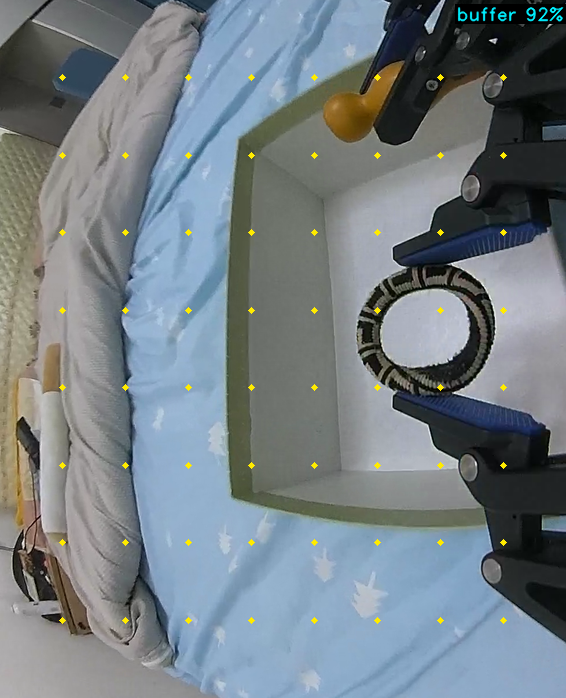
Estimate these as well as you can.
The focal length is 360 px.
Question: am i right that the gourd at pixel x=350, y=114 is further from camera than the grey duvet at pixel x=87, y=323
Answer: Nope

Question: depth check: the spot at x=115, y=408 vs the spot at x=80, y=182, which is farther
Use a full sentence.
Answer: Of the two, the spot at x=115, y=408 and the spot at x=80, y=182, the farther is the spot at x=80, y=182.

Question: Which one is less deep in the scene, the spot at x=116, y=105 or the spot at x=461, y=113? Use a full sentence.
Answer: In the comparison between the spot at x=116, y=105 and the spot at x=461, y=113, the closer to the camera is the spot at x=461, y=113.

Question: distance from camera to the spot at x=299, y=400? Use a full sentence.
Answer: The spot at x=299, y=400 lies at roughly 22.9 centimetres from the camera.

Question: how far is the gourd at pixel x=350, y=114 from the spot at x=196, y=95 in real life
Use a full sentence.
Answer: The Euclidean distance from the spot at x=196, y=95 to the gourd at pixel x=350, y=114 measures 57.5 centimetres.

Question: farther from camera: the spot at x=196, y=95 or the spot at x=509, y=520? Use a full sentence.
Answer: Of the spot at x=196, y=95 and the spot at x=509, y=520, the one farther from the camera is the spot at x=196, y=95.

